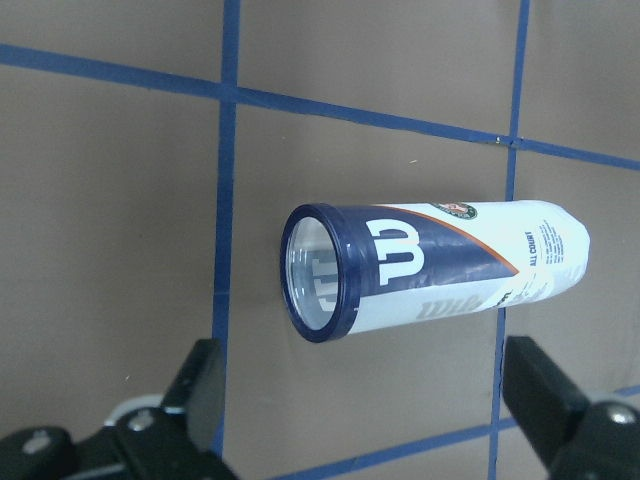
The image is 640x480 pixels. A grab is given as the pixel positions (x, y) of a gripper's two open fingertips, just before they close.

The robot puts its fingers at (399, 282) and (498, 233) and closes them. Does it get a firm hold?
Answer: No

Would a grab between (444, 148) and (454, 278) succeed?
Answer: No

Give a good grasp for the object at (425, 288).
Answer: [[452, 187], [452, 324]]

